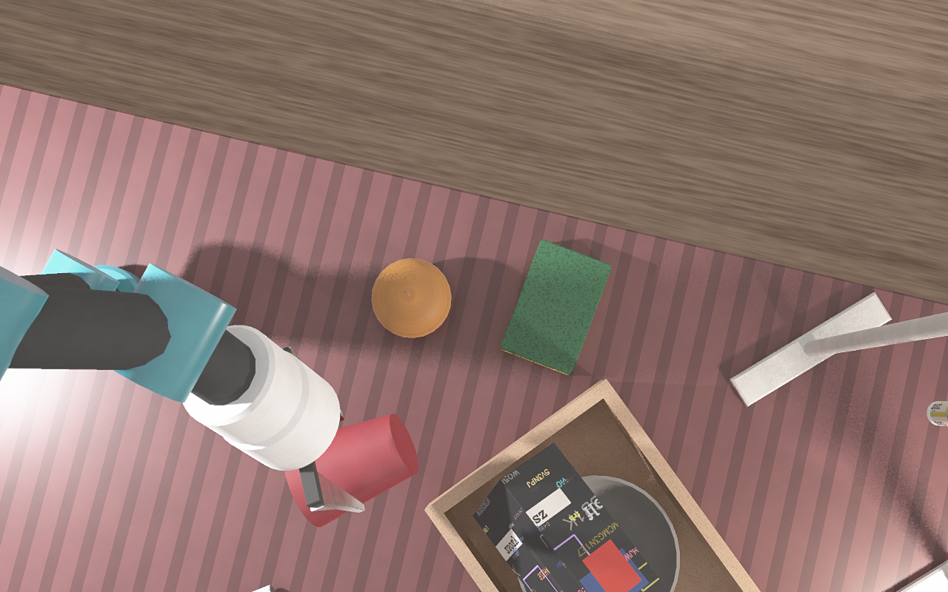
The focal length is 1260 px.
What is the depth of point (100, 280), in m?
1.07
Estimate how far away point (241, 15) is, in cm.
197.7
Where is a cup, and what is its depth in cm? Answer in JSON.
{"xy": [361, 463], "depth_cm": 98.8}
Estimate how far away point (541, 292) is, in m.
1.18
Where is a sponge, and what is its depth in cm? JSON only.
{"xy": [555, 307], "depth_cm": 117.8}
